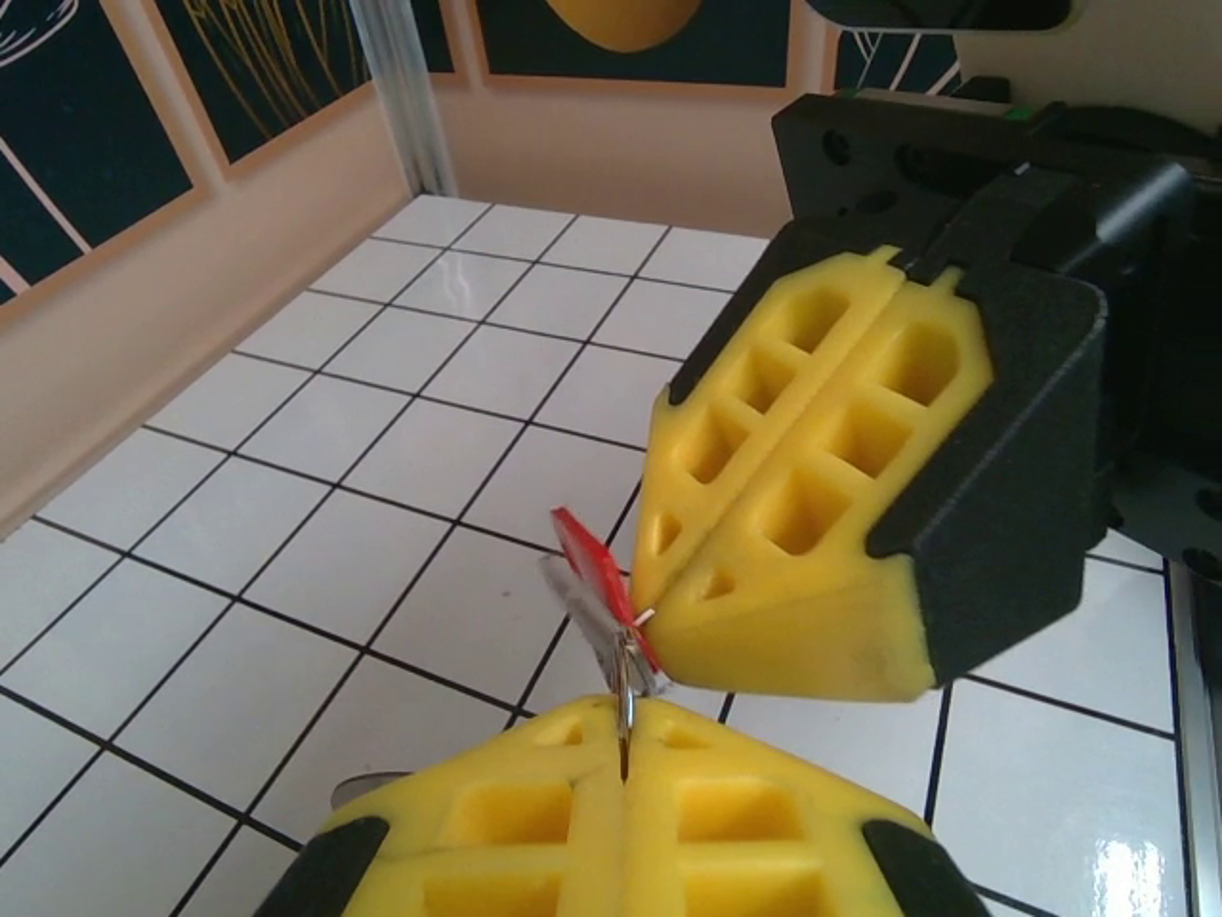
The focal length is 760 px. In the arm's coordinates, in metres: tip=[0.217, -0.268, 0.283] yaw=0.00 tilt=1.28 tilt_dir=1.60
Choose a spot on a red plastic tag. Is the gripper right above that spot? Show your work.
Red plastic tag: pixel (589, 554)
Spot straight below the gripper: below the image
Offset right in the image ≈ -0.006 m
Offset up in the image ≈ 0.038 m
Image right, in the arm's axes = (cos(yaw), sin(yaw)) = (cos(0.00), sin(0.00)) = (1.000, 0.000)
Image up, in the arm's axes = (-sin(yaw), cos(yaw)) = (0.000, 1.000)
Move = offset right * image right + offset up * image up = -0.006 * (1.000, 0.000) + 0.038 * (0.000, 1.000) = (-0.006, 0.038) m
New position = tip + move = (0.217, -0.268) + (-0.006, 0.038) = (0.211, -0.230) m
Length of the move = sqrt((-0.006)^2 + 0.038^2) = 0.038 m
Lined up (within 0.02 m)? 0.038 >= 0.02, so no
